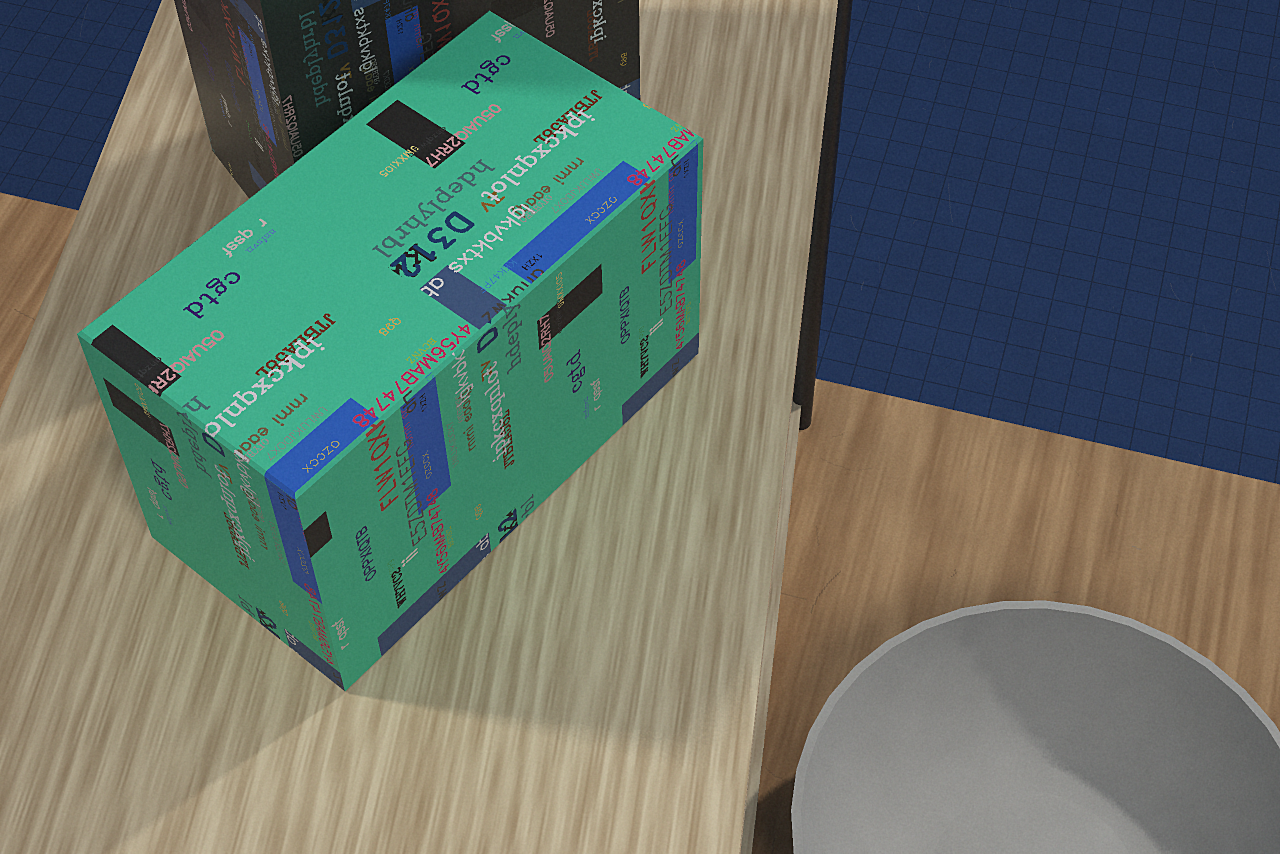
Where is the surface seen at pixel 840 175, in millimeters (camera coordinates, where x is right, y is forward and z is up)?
(190, 1946, 238)

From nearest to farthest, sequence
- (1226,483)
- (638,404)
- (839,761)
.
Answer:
1. (638,404)
2. (839,761)
3. (1226,483)

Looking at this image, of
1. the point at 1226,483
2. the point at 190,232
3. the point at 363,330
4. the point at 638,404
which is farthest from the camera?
the point at 1226,483

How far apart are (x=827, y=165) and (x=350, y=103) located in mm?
221

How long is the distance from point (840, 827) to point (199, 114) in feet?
0.966

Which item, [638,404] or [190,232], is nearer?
[638,404]

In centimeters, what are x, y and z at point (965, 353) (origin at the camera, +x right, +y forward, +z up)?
(28.8, 181.9, 6.5)

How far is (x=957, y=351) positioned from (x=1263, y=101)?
0.447m

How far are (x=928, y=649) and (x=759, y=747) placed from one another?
0.210 feet

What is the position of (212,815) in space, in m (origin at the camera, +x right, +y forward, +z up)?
(-0.089, 0.430, -0.081)

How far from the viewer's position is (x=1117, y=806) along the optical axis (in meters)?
0.672

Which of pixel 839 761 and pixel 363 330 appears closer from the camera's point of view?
pixel 363 330

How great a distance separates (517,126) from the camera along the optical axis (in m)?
0.441

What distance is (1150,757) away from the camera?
0.671m

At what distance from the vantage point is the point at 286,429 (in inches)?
15.52

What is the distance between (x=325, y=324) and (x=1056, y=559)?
0.394m

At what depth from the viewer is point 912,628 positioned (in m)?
0.664

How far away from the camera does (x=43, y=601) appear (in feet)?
1.512

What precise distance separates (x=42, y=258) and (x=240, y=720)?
43.0cm

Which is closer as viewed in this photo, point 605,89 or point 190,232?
point 605,89

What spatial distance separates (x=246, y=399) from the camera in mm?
398

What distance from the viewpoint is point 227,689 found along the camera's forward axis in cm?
44.7

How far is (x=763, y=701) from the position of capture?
685 millimetres
